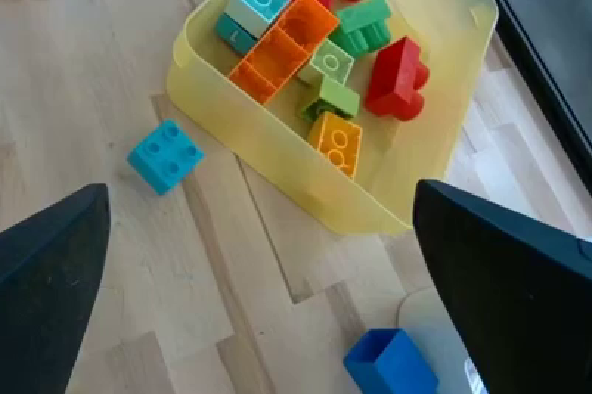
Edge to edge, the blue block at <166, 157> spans 3 cm.
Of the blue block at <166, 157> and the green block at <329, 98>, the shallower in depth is the blue block.
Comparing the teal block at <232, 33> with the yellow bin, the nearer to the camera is the teal block.
